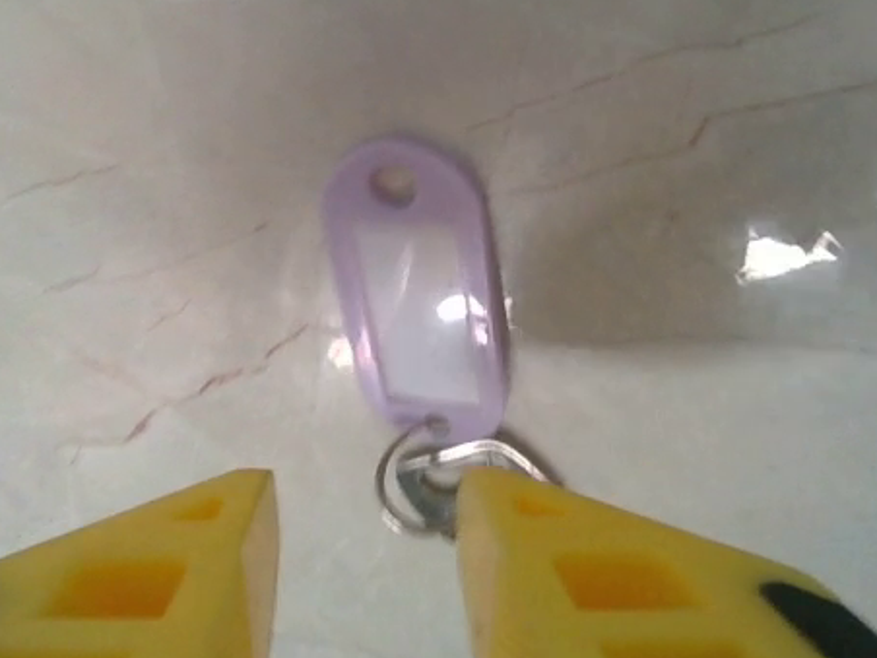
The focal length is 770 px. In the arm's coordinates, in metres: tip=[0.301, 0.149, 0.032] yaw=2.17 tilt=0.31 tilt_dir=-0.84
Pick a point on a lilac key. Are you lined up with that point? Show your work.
Lilac key: at (408, 231)
Where the gripper would land: (412, 383)
Offset right in the picture ~ -0.001 m
Offset up in the picture ~ 0.026 m
Picture right, in the arm's axes = (cos(yaw), sin(yaw)) = (cos(2.17), sin(2.17)) = (-0.564, 0.826)
Picture up, in the arm's axes = (-sin(yaw), cos(yaw)) = (-0.826, -0.564)
Move = offset right * picture right + offset up * picture up = -0.001 * (-0.564, 0.826) + 0.026 * (-0.826, -0.564) = (-0.021, -0.015) m
Goal = tip + move = (0.301, 0.149) + (-0.021, -0.015) = (0.280, 0.134) m
Distance to move = sqrt((-0.021)**2 + (-0.015)**2) = 0.026 m
Lined up (within 0.02 m)? 0.026 >= 0.02, so no
